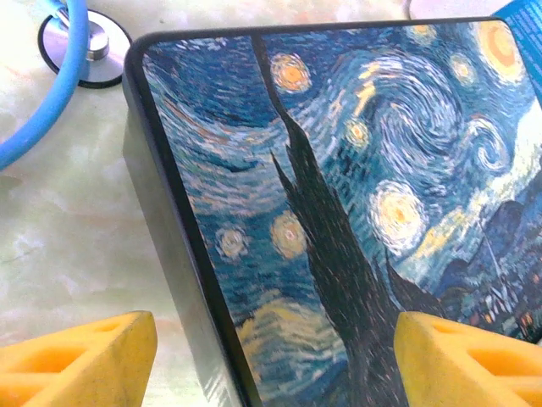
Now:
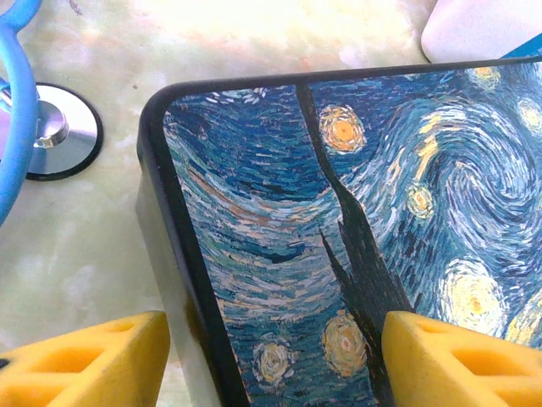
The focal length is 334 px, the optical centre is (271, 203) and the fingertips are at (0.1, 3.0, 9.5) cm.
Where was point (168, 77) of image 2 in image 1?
[190, 17]
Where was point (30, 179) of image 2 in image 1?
[79, 85]
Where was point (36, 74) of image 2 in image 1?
[88, 2]
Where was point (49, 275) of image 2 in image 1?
[93, 163]
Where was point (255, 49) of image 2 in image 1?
[262, 1]
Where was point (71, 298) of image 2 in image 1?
[109, 181]
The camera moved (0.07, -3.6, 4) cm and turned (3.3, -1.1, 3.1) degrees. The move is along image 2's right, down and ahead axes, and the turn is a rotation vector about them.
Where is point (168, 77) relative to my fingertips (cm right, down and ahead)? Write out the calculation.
Match in image 1: (190, 17)
Lens distortion: small
With the camera's turn undone = (190, 17) rotated by (-3.3, 1.1, -3.1) degrees = (190, 46)
Disparity in y = 46 - 77 = -31 px
Pixels from centre = 46 - 203 = -157 px
Depth = (focal length * move down - pixels from centre * move ahead) / disparity = (334 * (-3.6) - (-157) * 4) / (-31) = (-1202.4 - (-628)) / (-31) = -574.4 / (-31) = 18.5 cm
Right of the camera = (x - centre x) * depth / focal length = (168 - 271) * 18.5 / 334 = -5.7 cm
Down from the camera = (y - centre y) * depth / focal length = (77 - 203) * 18.5 / 334 = -7.0 cm
Offset = (right, down, depth) - fingertips = (-5.7, -7.0, 18.5) - (0.1, 3.0, 9.5) = (-5.8, -10.0, 9.0) cm
Would closing now pinch that exact spot? no
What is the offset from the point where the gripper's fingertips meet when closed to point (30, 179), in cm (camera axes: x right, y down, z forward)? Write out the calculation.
Match in image 1: (79, 85)
Lens distortion: small
With the camera's turn undone = (79, 85) rotated by (-3.3, 1.1, -3.1) degrees = (85, 117)
Disparity in y = 117 - 179 = -62 px
Pixels from centre = 117 - 203 = -86 px
Depth = (focal length * move down - pixels from centre * move ahead) / disparity = (334 * (-3.6) - (-86) * 4) / (-62) = (-1202.4 - (-344)) / (-62) = -858.4 / (-62) = 13.8 cm
Right of the camera = (x - centre x) * depth / focal length = (30 - 271) * 13.8 / 334 = -10.0 cm
Down from the camera = (y - centre y) * depth / focal length = (179 - 203) * 13.8 / 334 = -1.0 cm
Offset = (right, down, depth) - fingertips = (-10.0, -1.0, 13.8) - (0.1, 3.0, 9.5) = (-10.1, -4.0, 4.3) cm
Would closing now pinch that exact spot? no
